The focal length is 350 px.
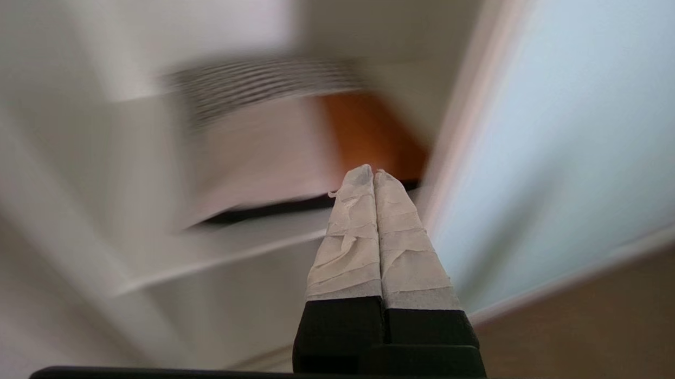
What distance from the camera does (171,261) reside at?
55.6 cm

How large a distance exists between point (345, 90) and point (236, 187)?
0.316m

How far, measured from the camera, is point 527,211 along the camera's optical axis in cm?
62.5

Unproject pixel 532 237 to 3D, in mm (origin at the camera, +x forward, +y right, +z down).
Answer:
(725, 401, 99)

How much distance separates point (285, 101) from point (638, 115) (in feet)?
1.850

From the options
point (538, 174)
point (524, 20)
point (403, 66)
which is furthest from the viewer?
point (403, 66)

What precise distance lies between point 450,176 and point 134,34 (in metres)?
0.670

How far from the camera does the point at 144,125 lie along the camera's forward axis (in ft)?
2.502

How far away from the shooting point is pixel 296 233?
611 millimetres

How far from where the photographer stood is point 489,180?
50.6cm

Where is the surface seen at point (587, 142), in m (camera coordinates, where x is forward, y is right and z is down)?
(0.536, 0.381, -0.072)

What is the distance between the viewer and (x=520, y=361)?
105.6 cm

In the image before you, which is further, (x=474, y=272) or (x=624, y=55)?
(x=474, y=272)

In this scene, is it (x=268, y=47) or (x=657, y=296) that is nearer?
(x=268, y=47)

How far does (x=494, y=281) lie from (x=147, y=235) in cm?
76.1

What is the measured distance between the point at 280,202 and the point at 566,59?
38.7cm

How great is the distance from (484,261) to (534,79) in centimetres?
43.1

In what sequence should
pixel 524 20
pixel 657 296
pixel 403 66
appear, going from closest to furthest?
pixel 524 20 < pixel 403 66 < pixel 657 296

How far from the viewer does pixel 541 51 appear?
1.205 ft

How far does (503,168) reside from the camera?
0.497 meters

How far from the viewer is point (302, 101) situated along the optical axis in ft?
2.116

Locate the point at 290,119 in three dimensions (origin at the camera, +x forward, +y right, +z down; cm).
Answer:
(60.4, -8.0, -11.8)
